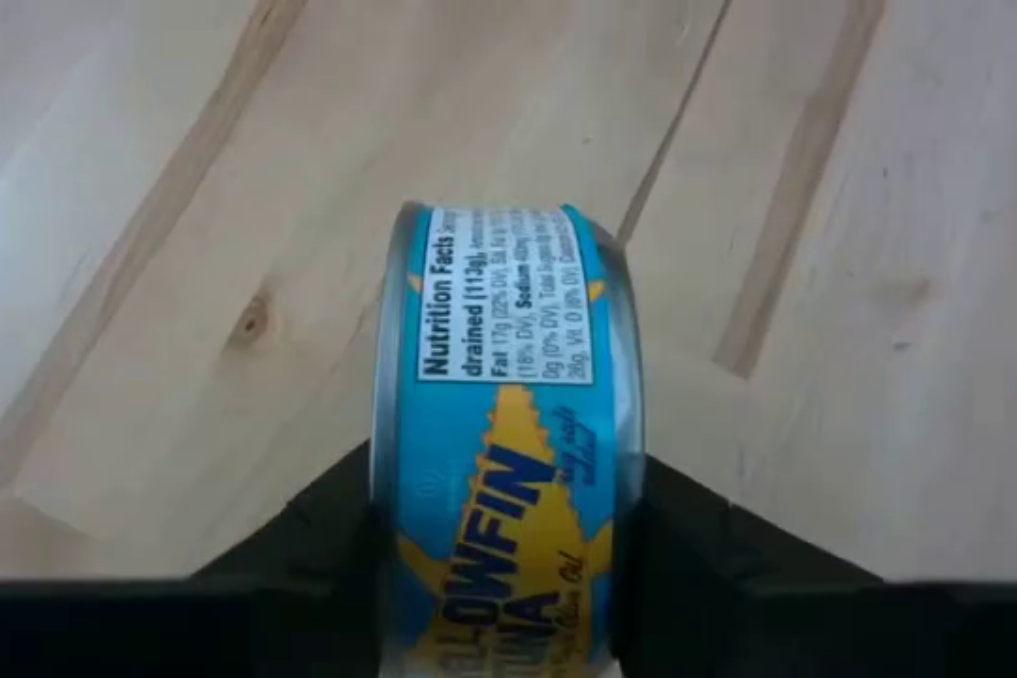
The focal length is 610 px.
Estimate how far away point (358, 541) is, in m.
0.07
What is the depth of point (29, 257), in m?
0.17
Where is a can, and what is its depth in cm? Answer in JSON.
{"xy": [509, 403], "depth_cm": 7.8}
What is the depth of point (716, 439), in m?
0.16
